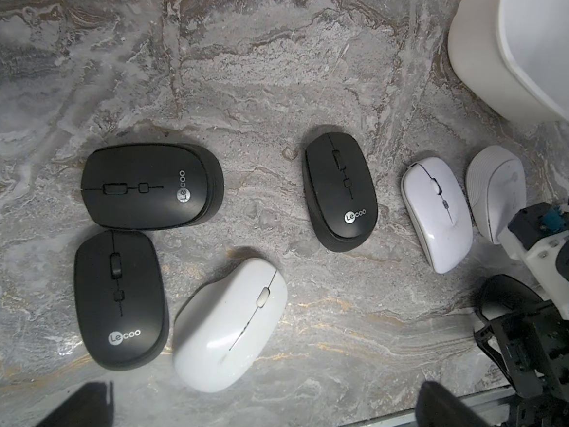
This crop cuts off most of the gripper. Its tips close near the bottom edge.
The white mouse closer than 40 cm to the fingertips? -> Yes
